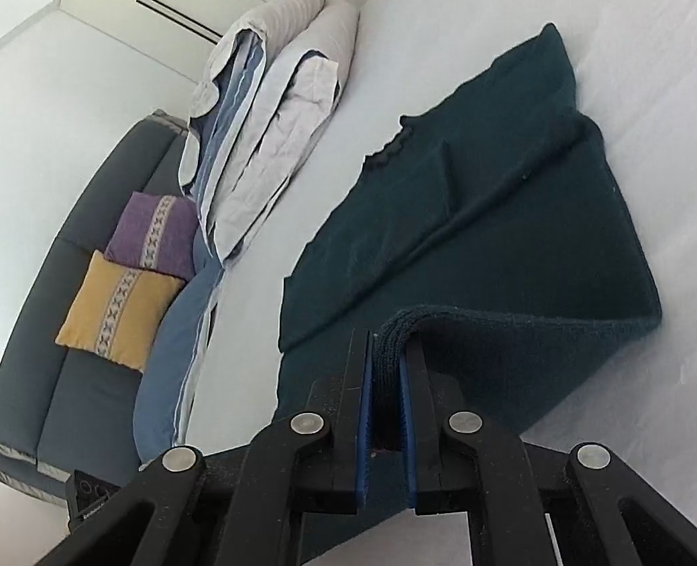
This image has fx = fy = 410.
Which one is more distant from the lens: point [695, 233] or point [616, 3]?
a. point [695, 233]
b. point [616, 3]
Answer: b. point [616, 3]
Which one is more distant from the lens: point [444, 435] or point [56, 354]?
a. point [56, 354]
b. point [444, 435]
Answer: a. point [56, 354]
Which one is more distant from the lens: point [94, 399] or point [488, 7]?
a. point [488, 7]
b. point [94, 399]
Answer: b. point [94, 399]
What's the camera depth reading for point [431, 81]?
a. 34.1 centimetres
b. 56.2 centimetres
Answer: b. 56.2 centimetres
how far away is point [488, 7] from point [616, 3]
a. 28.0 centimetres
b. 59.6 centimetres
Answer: a. 28.0 centimetres
